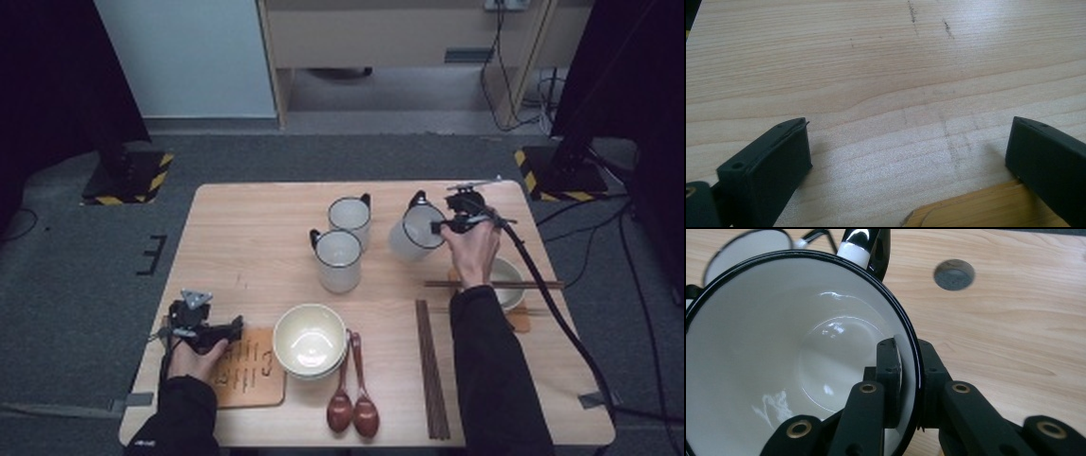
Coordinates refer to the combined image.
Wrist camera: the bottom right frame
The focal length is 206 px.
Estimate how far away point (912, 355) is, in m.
0.08
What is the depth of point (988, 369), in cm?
20.2
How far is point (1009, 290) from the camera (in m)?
0.23
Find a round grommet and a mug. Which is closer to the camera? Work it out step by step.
Round grommet: at (954, 274), depth ≈ 25.6 cm
Mug: at (803, 352), depth ≈ 13.7 cm
Depths: 13.7 < 25.6
Closer: mug
